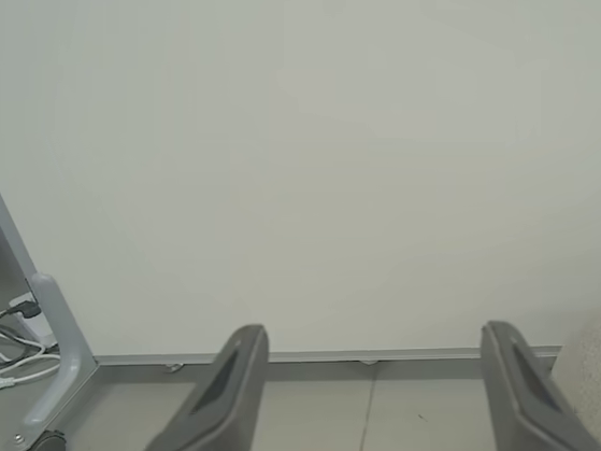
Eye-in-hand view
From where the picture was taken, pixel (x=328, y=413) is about 31.9 inches away.
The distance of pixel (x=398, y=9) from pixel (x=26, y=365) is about 37.4 inches.
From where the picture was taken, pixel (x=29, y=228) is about 32.9 inches away.
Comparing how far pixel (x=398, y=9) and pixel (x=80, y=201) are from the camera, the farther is pixel (x=80, y=201).
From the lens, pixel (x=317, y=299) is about 31.2 inches away.
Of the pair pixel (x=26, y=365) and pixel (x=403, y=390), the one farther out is pixel (x=26, y=365).
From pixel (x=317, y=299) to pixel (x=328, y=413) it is 7.4 inches.
